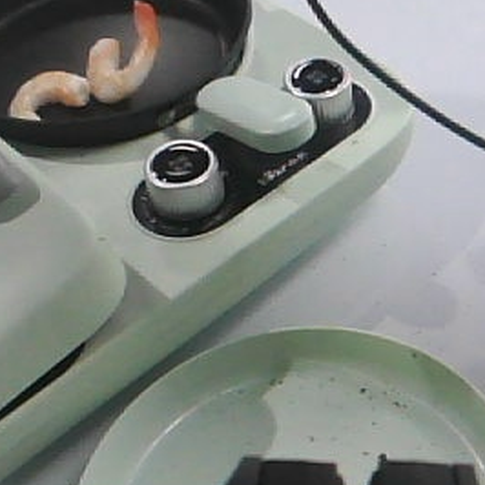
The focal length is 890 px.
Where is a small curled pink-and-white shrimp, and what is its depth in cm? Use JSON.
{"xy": [51, 88], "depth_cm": 45.2}
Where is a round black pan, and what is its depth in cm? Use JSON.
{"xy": [26, 17], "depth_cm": 50.7}
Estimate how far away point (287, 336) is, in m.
0.408
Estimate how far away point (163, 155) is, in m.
0.399
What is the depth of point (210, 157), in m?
0.395
